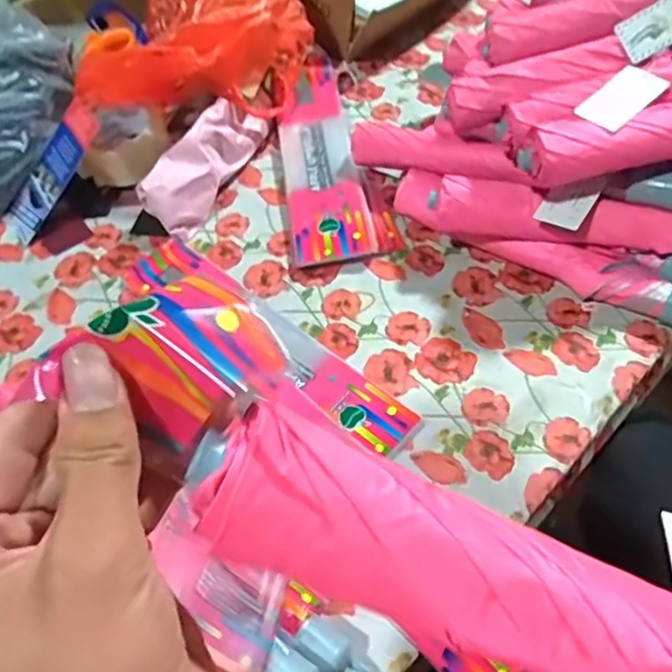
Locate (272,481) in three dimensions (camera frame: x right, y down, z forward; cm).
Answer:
(-1.9, 4.3, 18.1)

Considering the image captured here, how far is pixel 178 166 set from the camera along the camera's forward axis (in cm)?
66.6

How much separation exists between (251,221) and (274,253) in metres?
0.060

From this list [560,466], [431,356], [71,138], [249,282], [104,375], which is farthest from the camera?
[71,138]

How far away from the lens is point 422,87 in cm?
81.2

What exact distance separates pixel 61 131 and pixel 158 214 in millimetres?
183

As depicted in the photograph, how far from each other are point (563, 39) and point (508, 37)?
1.89 inches

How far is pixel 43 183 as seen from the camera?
70.5 centimetres

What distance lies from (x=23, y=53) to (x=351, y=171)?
0.386 m

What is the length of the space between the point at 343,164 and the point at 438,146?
12.7 centimetres

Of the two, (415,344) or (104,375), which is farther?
(415,344)

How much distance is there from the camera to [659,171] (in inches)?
21.00

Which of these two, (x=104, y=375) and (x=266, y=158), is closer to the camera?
(x=104, y=375)

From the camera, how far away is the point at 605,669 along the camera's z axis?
20.4 cm

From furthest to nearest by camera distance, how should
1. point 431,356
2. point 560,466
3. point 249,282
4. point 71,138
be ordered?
point 71,138 → point 249,282 → point 431,356 → point 560,466

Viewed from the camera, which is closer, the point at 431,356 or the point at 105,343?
the point at 105,343

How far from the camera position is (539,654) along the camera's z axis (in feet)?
0.660

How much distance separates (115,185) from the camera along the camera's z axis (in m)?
0.711

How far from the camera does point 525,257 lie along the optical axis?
0.604m

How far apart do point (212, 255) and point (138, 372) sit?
480 millimetres

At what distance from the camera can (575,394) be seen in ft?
1.723

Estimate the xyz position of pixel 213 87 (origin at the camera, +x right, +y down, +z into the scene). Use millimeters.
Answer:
(-148, -301, 742)

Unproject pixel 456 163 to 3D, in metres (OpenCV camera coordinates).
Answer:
(0.123, -0.177, 0.627)
